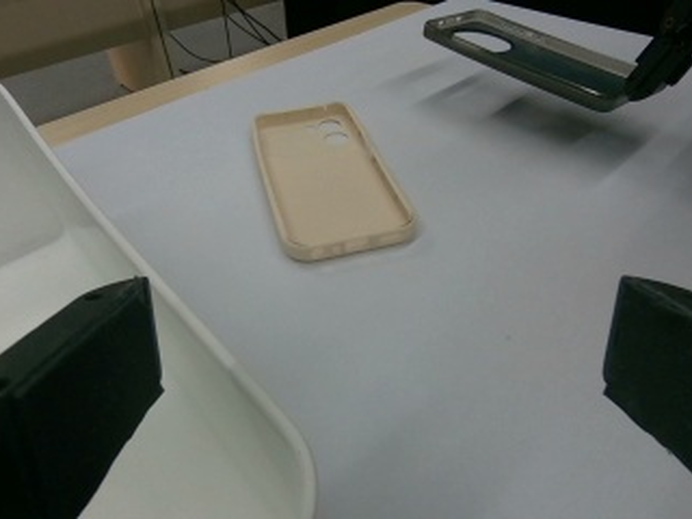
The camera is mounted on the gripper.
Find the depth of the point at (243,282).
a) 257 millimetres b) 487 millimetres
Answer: a)
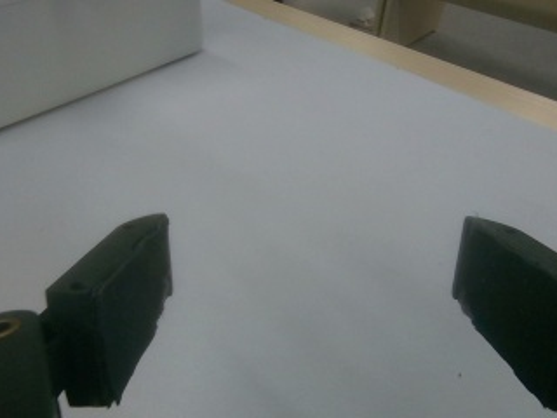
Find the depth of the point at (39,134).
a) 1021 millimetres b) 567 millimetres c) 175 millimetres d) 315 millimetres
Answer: d)
